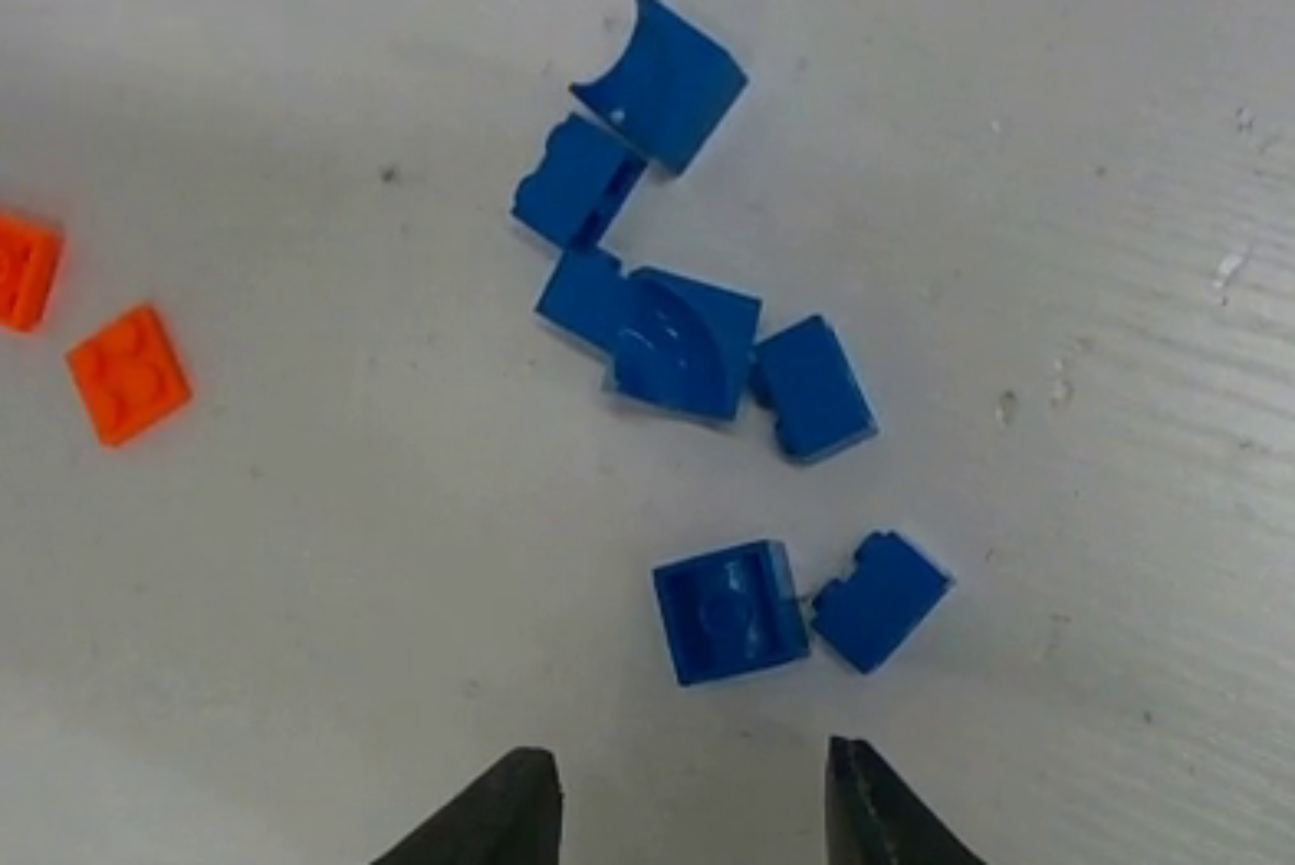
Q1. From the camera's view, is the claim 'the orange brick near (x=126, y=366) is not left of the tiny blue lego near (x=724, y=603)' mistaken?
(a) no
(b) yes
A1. b

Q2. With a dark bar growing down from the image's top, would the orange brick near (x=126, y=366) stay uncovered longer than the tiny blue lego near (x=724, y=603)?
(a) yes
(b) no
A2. b

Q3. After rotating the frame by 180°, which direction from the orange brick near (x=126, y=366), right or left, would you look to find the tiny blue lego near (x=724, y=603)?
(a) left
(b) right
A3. a

